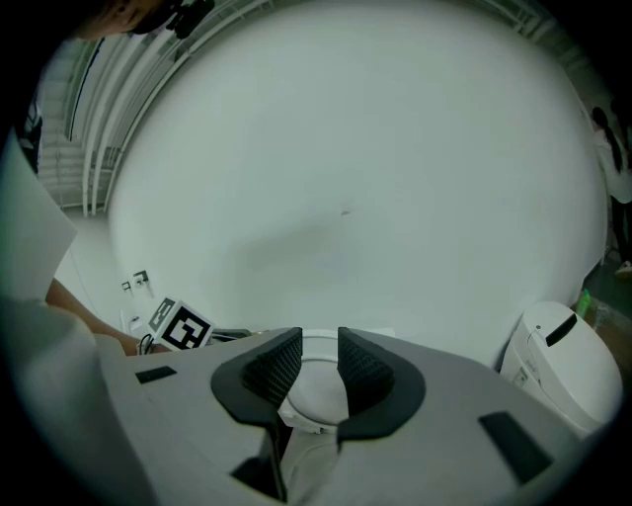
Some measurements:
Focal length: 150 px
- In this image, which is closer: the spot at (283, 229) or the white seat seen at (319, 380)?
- The white seat seen at (319, 380)
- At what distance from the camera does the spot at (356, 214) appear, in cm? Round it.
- 43 centimetres
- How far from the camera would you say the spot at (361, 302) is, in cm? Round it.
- 48 centimetres
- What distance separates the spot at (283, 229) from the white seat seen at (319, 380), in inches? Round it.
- 18 inches
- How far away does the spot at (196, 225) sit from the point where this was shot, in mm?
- 587 millimetres
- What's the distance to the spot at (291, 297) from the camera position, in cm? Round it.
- 54 centimetres
